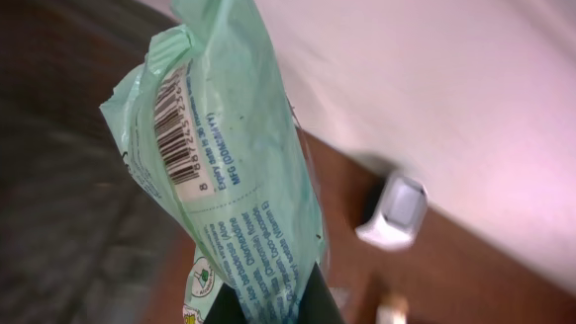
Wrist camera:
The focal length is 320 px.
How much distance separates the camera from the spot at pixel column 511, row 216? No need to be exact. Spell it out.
sixty-five centimetres
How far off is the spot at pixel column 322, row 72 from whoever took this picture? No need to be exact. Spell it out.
forty-seven centimetres
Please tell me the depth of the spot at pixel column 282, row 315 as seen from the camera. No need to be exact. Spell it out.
seven centimetres
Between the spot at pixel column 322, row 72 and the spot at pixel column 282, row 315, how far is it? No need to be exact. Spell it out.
forty-three centimetres
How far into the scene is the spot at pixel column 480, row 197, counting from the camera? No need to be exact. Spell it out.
sixty-two centimetres
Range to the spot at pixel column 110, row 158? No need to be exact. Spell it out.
forty-one centimetres
